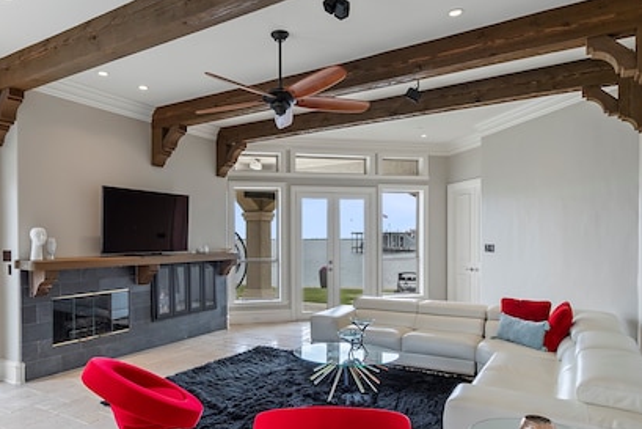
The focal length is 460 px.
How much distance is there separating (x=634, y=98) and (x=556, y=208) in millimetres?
1971

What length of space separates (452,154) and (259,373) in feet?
17.7

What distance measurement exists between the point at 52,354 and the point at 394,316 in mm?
3672

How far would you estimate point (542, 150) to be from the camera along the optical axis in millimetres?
6031

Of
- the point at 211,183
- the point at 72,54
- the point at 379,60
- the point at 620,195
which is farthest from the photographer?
the point at 211,183

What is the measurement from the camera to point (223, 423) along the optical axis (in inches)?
130

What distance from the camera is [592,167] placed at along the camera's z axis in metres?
5.38

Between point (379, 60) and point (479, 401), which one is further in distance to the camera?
point (379, 60)

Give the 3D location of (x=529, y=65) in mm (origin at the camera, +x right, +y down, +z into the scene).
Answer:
(1982, -1415, 4706)

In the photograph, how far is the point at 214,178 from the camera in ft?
22.5

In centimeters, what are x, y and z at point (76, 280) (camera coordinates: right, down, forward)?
(-260, 70, 467)

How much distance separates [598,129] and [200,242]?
509 centimetres

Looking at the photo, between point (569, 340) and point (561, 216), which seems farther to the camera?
point (561, 216)

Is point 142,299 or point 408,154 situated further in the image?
point 408,154

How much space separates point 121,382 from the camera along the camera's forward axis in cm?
230

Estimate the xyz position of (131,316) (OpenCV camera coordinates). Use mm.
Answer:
(-2276, 1221, 5289)

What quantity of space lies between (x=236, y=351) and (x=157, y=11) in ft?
12.8

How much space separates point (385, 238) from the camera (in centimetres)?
821

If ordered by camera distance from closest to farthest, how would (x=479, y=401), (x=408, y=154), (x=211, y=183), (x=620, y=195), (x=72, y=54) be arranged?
1. (x=479, y=401)
2. (x=72, y=54)
3. (x=620, y=195)
4. (x=211, y=183)
5. (x=408, y=154)

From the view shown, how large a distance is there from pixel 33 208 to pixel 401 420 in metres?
4.04

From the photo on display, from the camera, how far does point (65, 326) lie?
4586 millimetres

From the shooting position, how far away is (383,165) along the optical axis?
8.24 metres

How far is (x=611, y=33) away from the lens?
344 centimetres
